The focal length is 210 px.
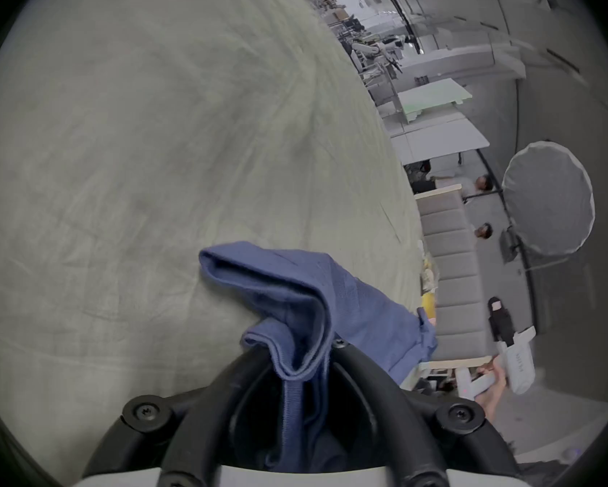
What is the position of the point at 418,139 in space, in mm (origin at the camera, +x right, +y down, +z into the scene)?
(2028, -1840, 2991)

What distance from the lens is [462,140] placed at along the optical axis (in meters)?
2.42

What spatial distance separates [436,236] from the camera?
124.1 centimetres

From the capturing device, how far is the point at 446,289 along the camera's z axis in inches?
41.52

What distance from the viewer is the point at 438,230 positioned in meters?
1.25

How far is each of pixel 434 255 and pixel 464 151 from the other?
7.870 ft

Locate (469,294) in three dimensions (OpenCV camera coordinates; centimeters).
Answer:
(98.9, 30.7, 95.6)

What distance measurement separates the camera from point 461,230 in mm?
1144

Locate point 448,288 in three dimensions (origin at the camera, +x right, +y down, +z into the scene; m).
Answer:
(0.885, 0.277, 1.049)

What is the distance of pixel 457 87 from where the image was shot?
255.8 centimetres

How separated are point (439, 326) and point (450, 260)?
423mm

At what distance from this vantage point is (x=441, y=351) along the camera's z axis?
3.027 ft

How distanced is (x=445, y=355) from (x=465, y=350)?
0.411 feet

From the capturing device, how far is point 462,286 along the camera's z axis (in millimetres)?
1001

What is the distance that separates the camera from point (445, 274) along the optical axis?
1.10 metres
